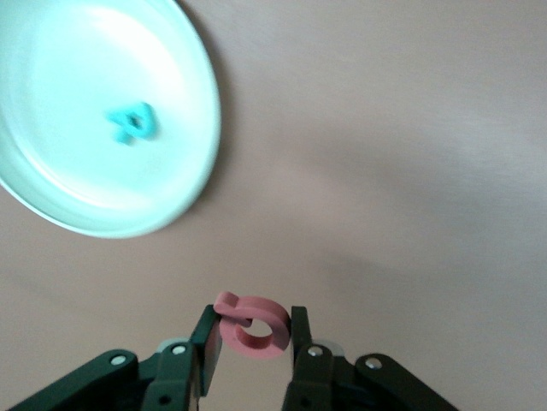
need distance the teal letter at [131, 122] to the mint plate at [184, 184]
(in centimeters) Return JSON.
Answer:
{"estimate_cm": 6.0}
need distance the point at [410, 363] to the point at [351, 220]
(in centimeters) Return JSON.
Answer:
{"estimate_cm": 15.5}
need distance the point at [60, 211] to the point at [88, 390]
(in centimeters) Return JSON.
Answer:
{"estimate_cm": 22.5}
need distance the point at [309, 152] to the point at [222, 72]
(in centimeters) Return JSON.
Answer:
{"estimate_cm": 8.6}
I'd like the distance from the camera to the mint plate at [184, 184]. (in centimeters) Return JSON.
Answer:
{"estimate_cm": 25.6}
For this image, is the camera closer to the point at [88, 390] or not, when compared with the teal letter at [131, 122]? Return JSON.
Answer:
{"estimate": true}
